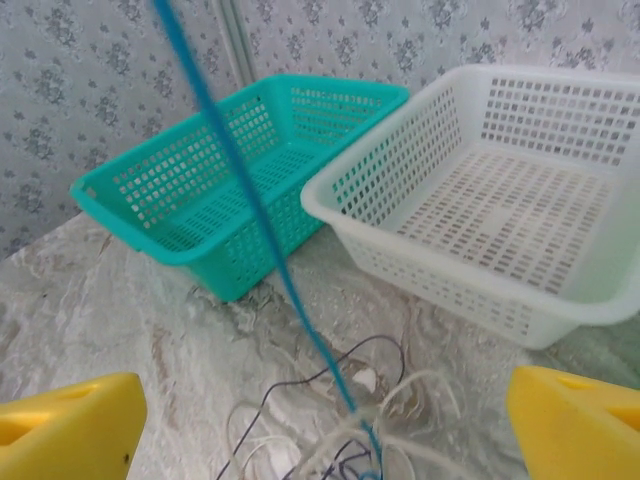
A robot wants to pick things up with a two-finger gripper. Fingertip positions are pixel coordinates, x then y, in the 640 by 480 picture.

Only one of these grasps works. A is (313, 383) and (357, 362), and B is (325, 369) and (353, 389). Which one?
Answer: A

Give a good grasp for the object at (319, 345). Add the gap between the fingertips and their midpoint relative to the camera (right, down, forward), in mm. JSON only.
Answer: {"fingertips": [[315, 370], [342, 350]], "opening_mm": 30, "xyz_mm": [7, 105, 342]}

